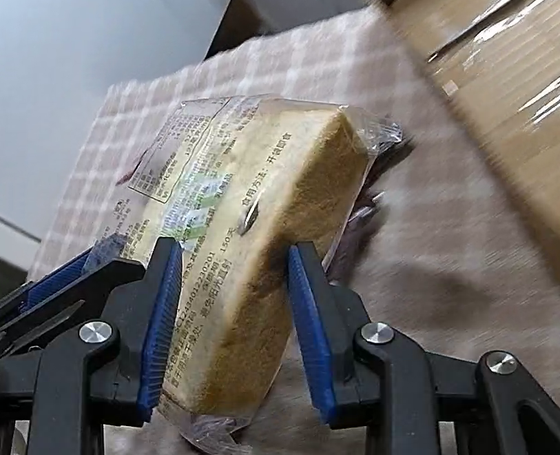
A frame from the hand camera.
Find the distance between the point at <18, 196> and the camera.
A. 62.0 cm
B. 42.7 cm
B
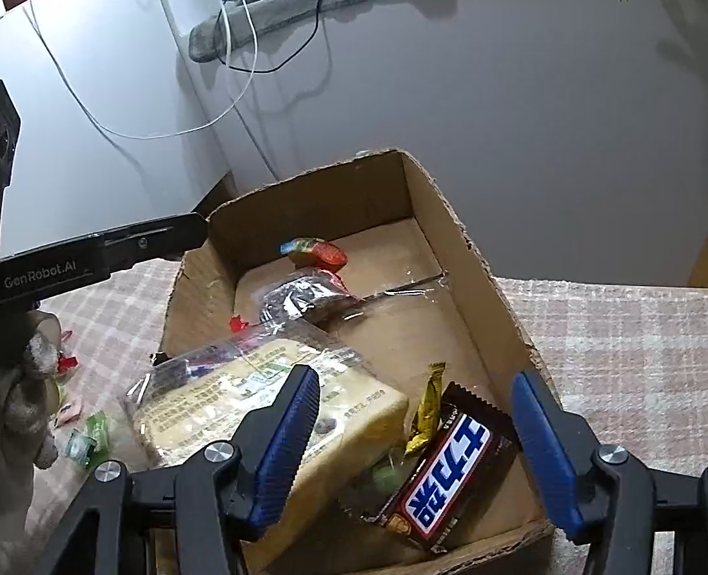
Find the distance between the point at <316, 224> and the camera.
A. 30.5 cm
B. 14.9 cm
A
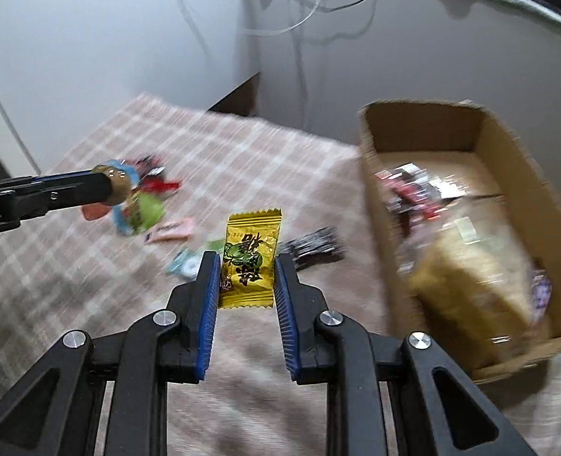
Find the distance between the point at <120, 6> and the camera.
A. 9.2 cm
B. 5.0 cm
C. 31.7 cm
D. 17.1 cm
C
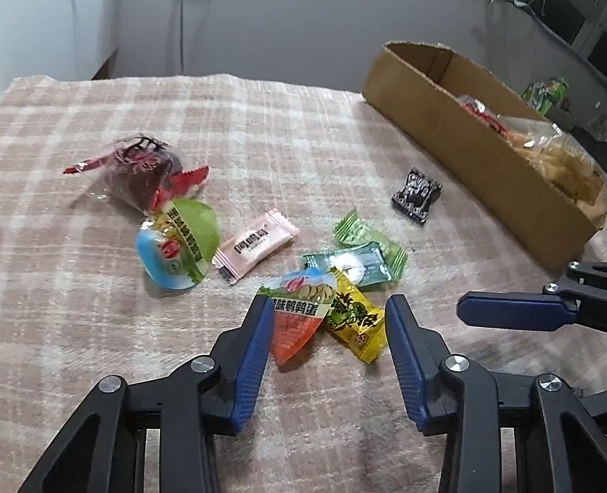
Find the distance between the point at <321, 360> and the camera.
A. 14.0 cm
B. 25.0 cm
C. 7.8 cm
A
